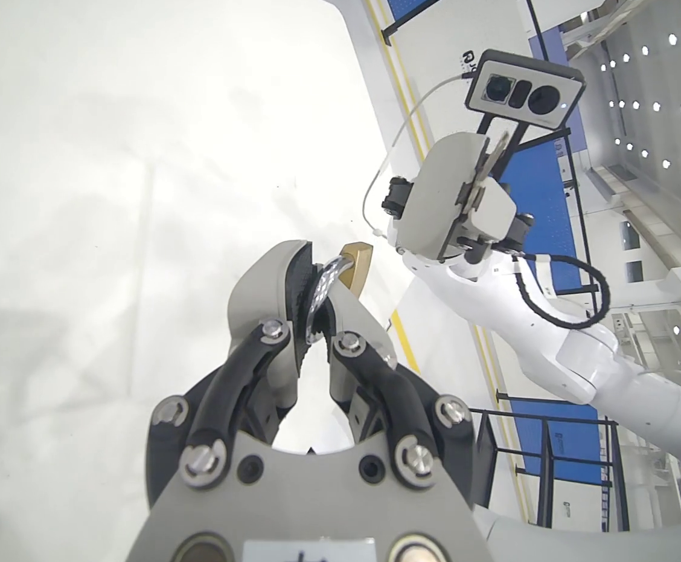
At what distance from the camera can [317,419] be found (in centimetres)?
38.1

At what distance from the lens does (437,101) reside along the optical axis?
9.011 ft

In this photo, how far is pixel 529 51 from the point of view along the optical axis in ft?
7.324

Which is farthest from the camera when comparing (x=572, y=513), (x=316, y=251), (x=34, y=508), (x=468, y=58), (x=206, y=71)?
(x=572, y=513)

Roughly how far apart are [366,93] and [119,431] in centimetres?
67.5

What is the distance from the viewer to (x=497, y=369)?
13.093 feet

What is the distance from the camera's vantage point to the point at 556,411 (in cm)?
360.5

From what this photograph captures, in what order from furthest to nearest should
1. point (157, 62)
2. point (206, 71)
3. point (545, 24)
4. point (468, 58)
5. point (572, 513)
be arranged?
point (572, 513)
point (545, 24)
point (468, 58)
point (206, 71)
point (157, 62)

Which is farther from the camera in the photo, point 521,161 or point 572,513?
point 572,513

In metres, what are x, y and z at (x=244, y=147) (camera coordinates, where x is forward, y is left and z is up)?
(0.318, 0.110, 0.154)

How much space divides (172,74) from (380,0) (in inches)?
129.99

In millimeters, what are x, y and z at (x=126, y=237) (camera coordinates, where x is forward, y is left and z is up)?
(213, 171, 35)

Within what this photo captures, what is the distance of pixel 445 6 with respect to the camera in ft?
7.619

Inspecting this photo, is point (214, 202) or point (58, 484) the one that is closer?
point (58, 484)

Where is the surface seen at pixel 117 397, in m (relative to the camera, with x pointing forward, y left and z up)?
(0.201, 0.167, -0.088)

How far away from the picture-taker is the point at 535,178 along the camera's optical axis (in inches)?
105.11

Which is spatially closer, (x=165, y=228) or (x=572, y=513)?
(x=165, y=228)

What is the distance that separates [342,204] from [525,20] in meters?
2.951

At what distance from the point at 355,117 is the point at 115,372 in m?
0.548

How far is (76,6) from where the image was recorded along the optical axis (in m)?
0.185

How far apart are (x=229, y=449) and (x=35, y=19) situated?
320 mm

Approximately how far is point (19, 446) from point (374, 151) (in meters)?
0.633

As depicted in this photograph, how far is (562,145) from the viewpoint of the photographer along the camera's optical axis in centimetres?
245.3
